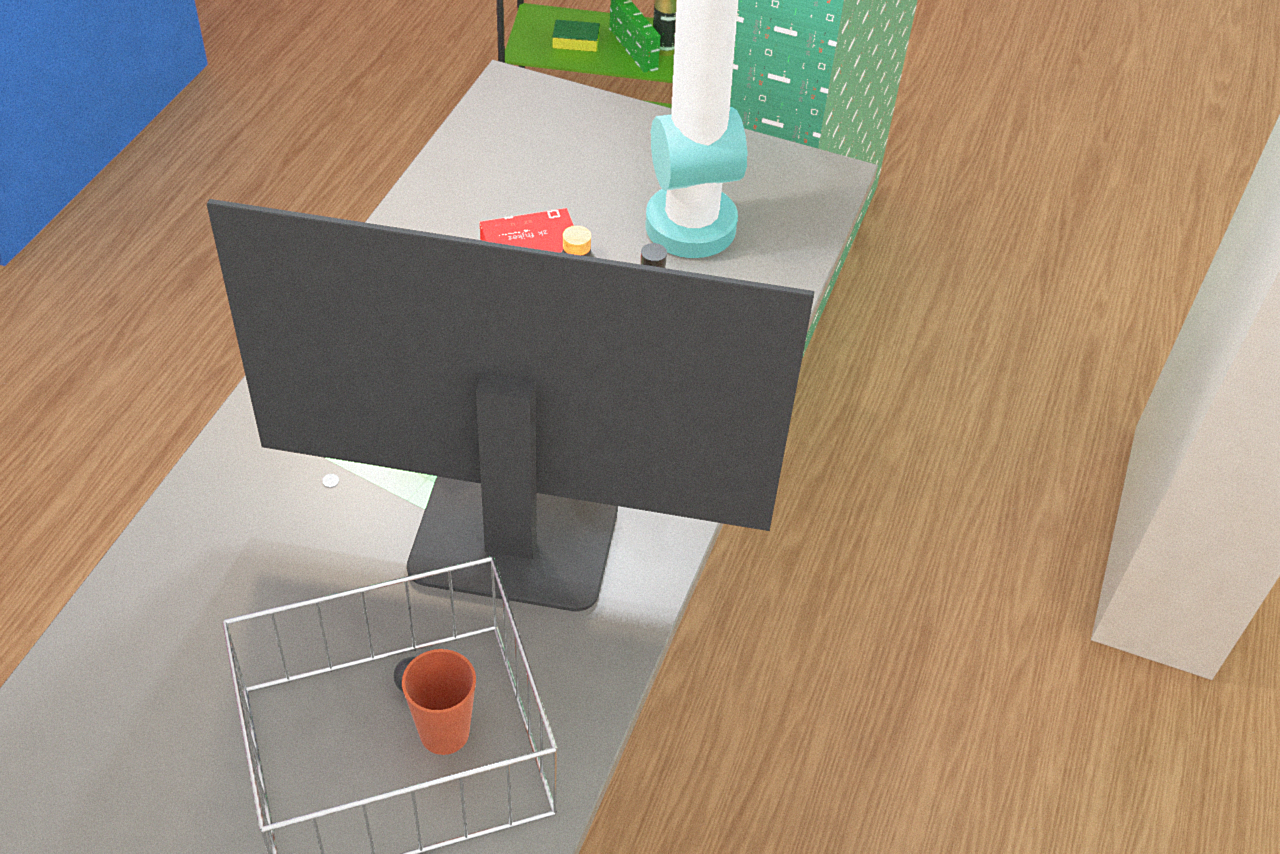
Operator: Please tell me whether the spot at [750, 8] or the cup at [440, 690] is farther from the camera. Tell me briefly.
Robot: That would be the spot at [750, 8].
Operator: Please tell me whether the spot at [1093, 387] or the monitor at [514, 386] is farther from the camera. Tell me briefly.
Robot: That would be the spot at [1093, 387].
Operator: Please tell me whether the spot at [869, 670] or the spot at [576, 553] is farther from the camera. Tell me briefly.
Robot: That would be the spot at [869, 670].
Operator: Please tell me whether the spot at [700, 174] or the spot at [270, 338] is farther from the camera. Tell me briefly.
Robot: That would be the spot at [700, 174].
Operator: Compute the depth of the spot at [670, 235] in camera coordinates. Roughly is fine. Tell me briefly.
Robot: Its depth is about 2.0 metres.
Operator: How far apart are the cup at [440, 690] and the monitor at [514, 386] in real space, point to point? Roughly is fine. Tell me briefly.
Robot: Somewhere around 0.3 metres.
Operator: Now find how far the spot at [576, 553] is from the spot at [750, 8]. Roughly is fine. Tell me briefly.
Robot: Best guess: 1.1 metres.
